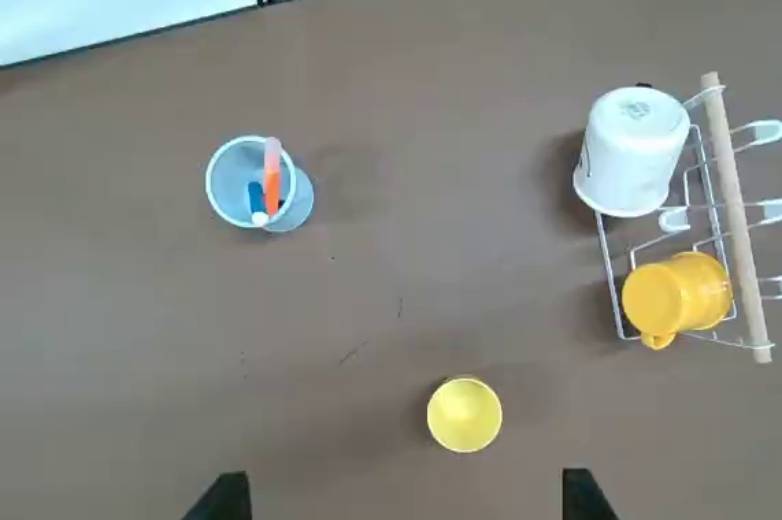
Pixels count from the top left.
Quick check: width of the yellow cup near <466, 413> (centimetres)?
7.9
